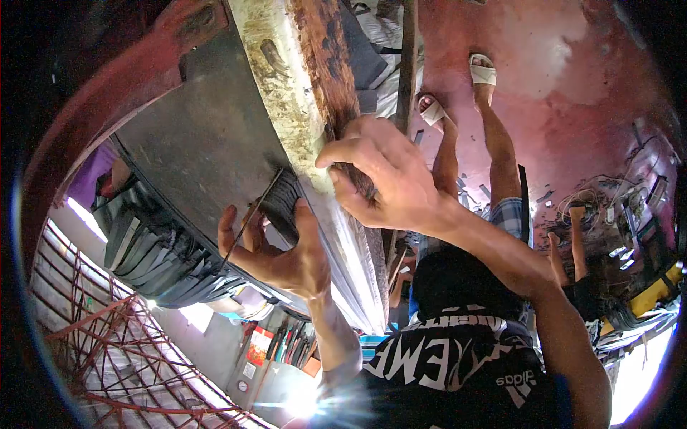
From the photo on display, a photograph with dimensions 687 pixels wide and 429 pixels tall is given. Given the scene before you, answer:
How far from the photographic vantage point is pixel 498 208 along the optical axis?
468 mm

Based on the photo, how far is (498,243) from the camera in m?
0.225

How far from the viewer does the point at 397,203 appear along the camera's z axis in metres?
0.186

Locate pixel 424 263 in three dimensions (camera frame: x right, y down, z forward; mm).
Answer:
(173, 121, 526)

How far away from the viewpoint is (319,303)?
238mm

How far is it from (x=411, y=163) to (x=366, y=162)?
1.85 inches

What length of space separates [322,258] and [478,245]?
0.179 metres

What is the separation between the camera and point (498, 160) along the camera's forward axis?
1.760 ft

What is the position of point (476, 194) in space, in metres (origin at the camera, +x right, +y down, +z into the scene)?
(0.738, -0.125, 1.195)

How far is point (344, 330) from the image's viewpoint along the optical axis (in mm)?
300

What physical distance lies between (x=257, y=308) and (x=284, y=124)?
1.454m

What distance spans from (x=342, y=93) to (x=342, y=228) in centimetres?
16.5

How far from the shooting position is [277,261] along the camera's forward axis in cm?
20.0

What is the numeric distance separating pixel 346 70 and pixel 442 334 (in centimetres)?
34.5

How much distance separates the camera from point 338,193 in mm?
195

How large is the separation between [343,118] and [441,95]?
2.644 ft

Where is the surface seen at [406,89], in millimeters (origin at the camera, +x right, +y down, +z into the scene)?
(117, -292, 442)

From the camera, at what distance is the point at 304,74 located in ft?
0.414
